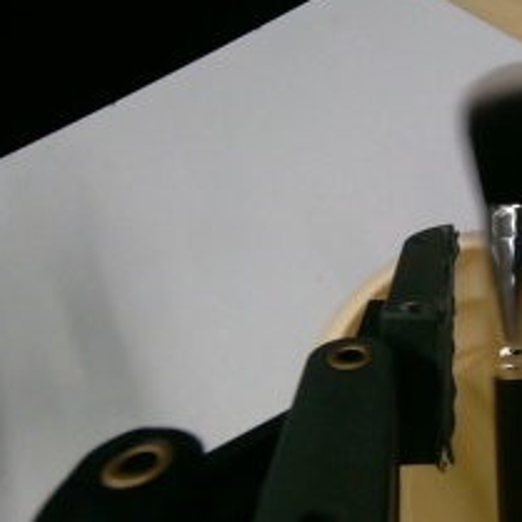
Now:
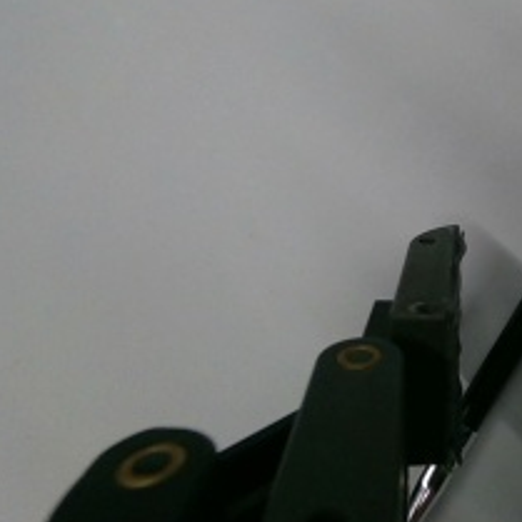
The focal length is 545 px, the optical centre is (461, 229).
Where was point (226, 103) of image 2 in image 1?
out of view
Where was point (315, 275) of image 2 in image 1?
out of view
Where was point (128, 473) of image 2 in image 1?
on the gripper
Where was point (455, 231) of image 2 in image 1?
on the gripper
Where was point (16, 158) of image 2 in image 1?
out of view
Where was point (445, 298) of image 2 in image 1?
on the gripper
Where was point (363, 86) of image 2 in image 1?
out of view
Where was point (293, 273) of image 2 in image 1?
out of view
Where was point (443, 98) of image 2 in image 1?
out of view
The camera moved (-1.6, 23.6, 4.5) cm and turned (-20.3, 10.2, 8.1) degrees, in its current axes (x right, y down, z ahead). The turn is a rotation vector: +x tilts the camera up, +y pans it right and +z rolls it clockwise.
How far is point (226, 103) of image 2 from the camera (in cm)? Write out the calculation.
Match in image 1: out of view, so can't triangulate
Estimated depth ≈ 13.2 cm
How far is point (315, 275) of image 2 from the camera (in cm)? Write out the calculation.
Match in image 1: out of view, so can't triangulate
Estimated depth ≈ 11.8 cm
